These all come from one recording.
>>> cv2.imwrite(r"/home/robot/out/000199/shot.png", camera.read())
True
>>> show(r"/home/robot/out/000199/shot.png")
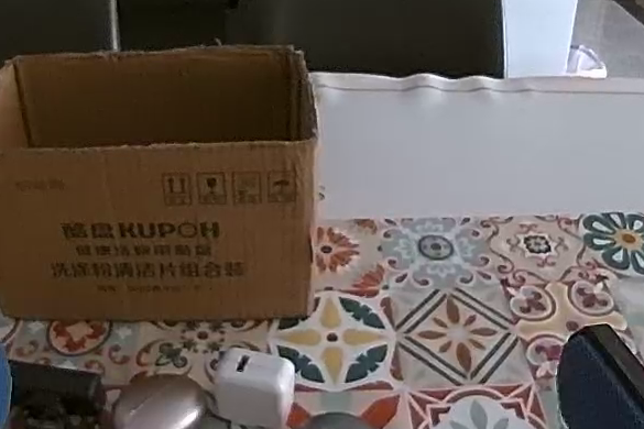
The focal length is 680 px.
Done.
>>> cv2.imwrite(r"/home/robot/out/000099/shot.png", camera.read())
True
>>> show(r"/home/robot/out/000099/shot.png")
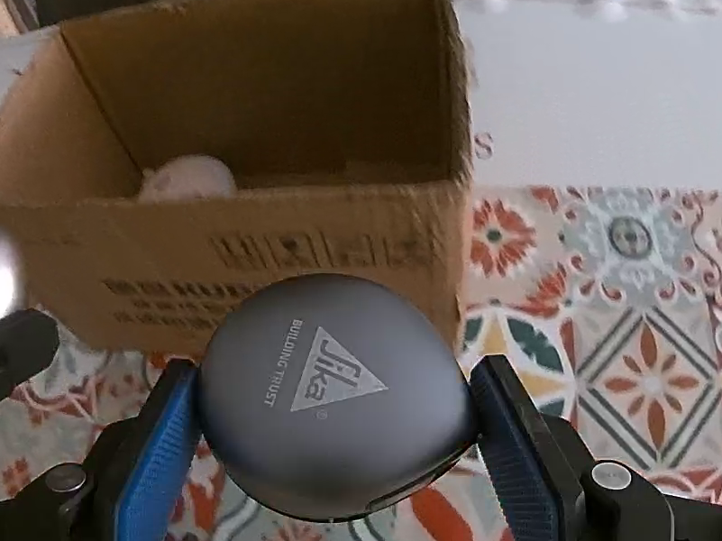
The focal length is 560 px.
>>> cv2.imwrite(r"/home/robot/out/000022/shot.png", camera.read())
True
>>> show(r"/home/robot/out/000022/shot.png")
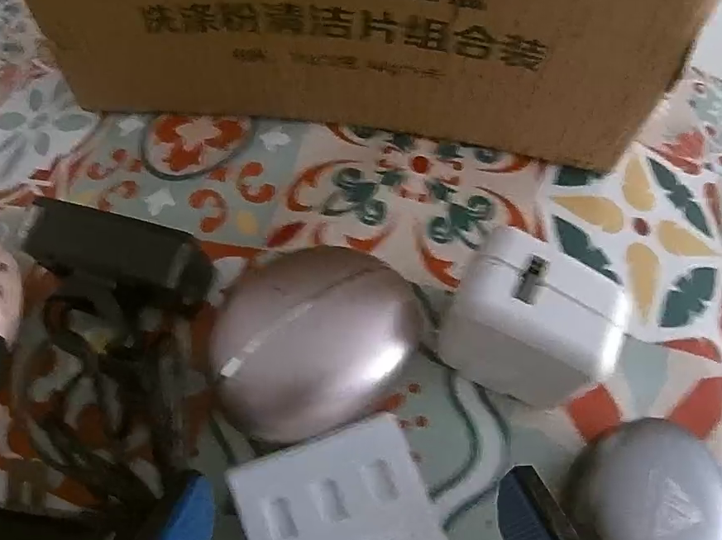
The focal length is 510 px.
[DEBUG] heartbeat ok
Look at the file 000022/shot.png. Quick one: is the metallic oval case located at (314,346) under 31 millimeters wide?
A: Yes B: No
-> B
